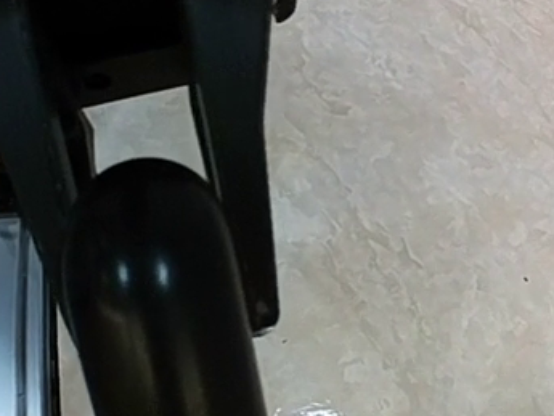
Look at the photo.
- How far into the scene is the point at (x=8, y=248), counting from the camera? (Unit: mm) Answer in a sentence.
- The estimated depth of the point at (x=8, y=248) from the camera is 370 mm.
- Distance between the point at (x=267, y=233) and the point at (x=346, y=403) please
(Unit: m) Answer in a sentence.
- A string stretched from the point at (x=267, y=233) to the point at (x=346, y=403) would measure 0.302 m.
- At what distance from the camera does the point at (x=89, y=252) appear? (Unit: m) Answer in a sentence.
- The distance between the lens and the point at (x=89, y=252) is 0.067 m.
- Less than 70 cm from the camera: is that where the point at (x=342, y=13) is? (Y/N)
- Y
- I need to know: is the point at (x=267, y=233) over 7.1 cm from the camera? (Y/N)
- Y
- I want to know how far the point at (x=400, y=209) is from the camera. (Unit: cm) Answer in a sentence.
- Relative to the camera, the point at (x=400, y=209) sits at a depth of 42.8 cm.
